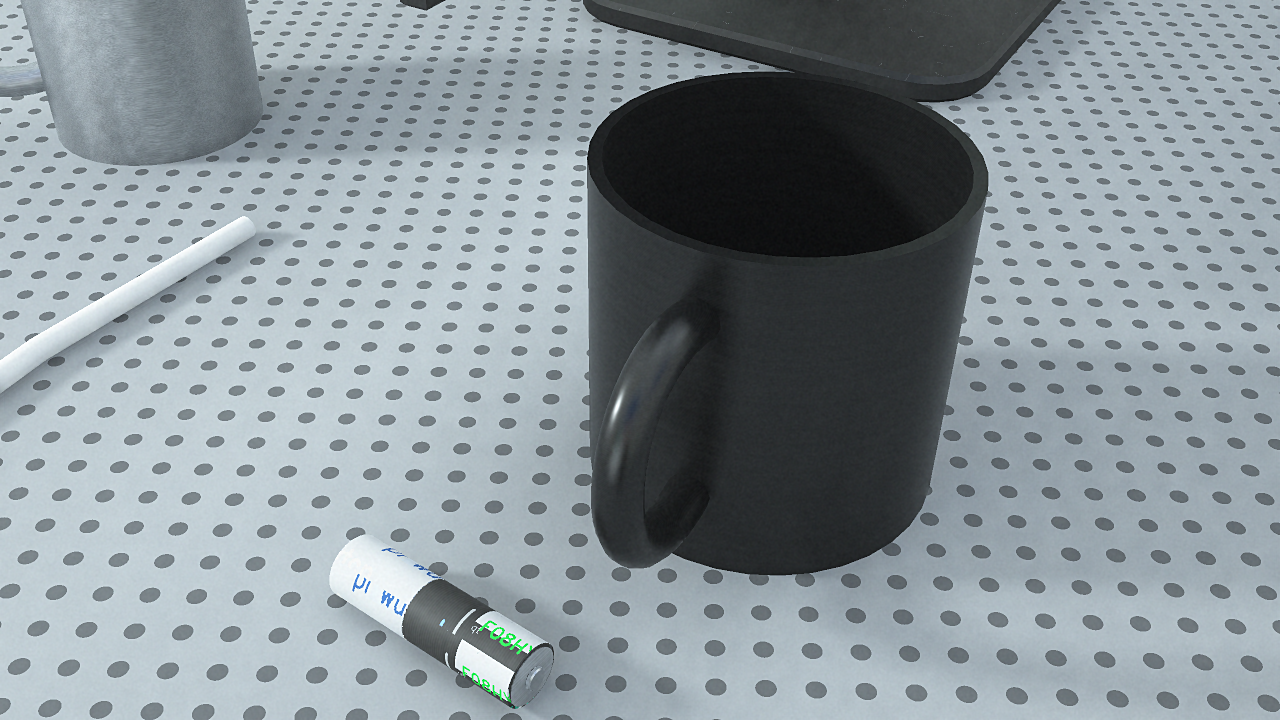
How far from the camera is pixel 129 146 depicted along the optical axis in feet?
1.413

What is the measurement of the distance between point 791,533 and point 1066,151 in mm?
228

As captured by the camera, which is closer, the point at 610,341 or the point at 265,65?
the point at 610,341

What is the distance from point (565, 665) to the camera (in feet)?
0.896

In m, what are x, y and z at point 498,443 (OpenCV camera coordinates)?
(-0.035, 0.021, 0.328)

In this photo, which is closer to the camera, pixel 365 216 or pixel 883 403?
pixel 883 403

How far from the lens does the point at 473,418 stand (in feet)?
1.100

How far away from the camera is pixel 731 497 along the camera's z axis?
0.924 feet

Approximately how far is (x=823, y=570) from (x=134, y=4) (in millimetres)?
270

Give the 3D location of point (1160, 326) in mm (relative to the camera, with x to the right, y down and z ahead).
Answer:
(145, -9, 372)

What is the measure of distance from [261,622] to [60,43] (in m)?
0.225

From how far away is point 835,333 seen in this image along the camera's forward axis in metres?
0.255

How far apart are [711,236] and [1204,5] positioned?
334 mm

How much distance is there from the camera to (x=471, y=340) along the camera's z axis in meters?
0.362

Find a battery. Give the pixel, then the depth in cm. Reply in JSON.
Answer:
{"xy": [442, 620], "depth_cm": 26.5}

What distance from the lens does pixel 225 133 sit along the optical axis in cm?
44.4

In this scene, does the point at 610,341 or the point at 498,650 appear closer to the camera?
the point at 498,650

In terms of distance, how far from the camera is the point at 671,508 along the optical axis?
27.5 cm
